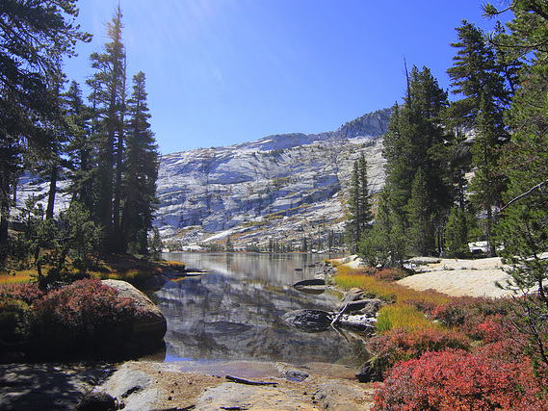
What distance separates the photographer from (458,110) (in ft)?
97.2

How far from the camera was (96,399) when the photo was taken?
252 inches

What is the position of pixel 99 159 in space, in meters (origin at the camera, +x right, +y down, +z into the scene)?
(-18.47, -4.88, 31.36)

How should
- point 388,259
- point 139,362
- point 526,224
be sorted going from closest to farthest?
1. point 526,224
2. point 139,362
3. point 388,259

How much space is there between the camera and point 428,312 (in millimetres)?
14804

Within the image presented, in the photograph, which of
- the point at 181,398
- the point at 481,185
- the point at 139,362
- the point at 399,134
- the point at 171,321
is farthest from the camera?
the point at 399,134

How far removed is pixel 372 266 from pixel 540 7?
98.4ft

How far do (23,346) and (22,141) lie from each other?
7.60 metres

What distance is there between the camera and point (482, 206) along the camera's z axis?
27.3m

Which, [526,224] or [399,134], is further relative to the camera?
[399,134]

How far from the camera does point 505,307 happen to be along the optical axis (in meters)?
11.2

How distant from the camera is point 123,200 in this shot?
41.7 meters

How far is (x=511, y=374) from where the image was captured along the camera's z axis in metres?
5.31

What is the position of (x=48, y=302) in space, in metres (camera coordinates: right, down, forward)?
(-7.84, 3.39, 10.23)

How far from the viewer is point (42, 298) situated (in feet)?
34.6

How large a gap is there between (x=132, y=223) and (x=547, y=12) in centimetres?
4030

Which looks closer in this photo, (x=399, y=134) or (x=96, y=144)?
(x=96, y=144)

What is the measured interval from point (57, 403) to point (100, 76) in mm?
32831

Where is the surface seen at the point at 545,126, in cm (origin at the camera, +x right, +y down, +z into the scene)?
(660, -192, 767)

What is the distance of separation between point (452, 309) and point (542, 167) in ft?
26.0

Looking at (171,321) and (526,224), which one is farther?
(171,321)

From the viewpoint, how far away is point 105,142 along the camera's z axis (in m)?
31.3

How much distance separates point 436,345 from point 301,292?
19.5 metres
